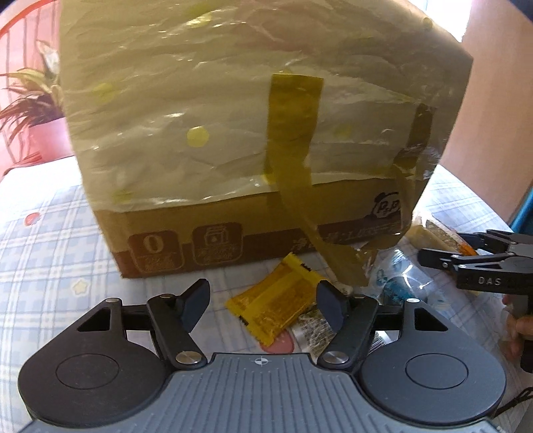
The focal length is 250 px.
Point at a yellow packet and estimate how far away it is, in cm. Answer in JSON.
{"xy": [278, 308], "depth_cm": 18.2}
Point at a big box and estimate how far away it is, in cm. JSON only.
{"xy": [233, 133], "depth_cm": 12.3}
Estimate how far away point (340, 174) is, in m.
0.17
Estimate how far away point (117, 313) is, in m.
0.08
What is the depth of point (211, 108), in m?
0.11
